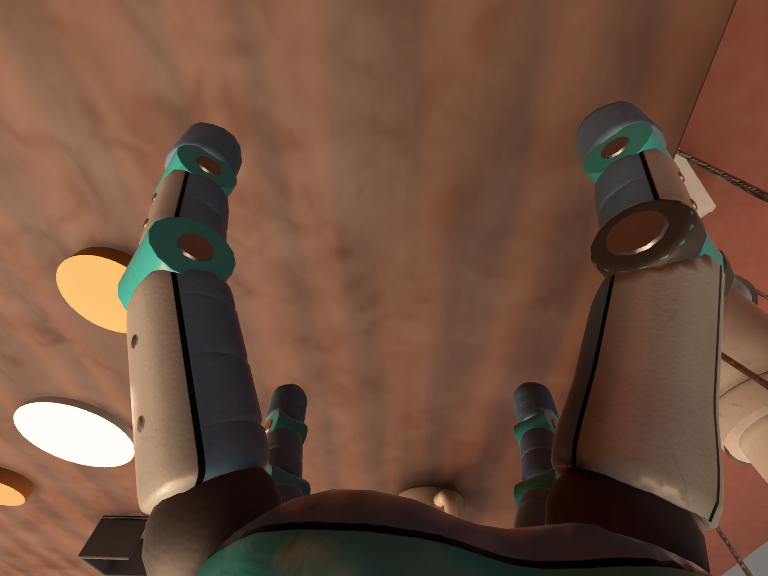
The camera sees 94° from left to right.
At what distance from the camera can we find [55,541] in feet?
1.588

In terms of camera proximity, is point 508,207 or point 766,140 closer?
point 508,207

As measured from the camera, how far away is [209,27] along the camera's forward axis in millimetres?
149

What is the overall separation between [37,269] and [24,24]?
14.0cm

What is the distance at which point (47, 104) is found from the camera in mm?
169

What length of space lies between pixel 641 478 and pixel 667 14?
0.183 metres

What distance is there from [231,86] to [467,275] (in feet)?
0.505

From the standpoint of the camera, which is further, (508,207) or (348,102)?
(508,207)

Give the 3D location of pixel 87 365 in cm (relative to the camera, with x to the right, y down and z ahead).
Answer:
(-22.7, 5.9, 27.4)

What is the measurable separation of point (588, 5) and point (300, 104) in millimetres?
123

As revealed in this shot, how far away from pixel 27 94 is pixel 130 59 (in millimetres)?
57

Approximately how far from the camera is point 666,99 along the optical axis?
0.157 metres

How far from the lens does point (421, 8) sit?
0.142m

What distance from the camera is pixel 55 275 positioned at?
226mm

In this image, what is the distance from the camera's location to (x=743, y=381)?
1.314ft

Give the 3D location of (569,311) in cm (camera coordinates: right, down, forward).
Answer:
(11.7, 1.5, 22.5)

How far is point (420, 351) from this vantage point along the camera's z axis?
251 mm

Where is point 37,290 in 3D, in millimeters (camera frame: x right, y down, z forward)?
(-227, 2, 234)

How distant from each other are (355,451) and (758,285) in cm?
143.1

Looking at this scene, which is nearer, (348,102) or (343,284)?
(348,102)

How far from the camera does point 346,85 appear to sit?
159 mm

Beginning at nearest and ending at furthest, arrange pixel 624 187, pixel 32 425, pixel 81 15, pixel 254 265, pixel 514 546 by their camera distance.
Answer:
1. pixel 514 546
2. pixel 624 187
3. pixel 81 15
4. pixel 254 265
5. pixel 32 425

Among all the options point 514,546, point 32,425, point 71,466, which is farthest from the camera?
point 71,466
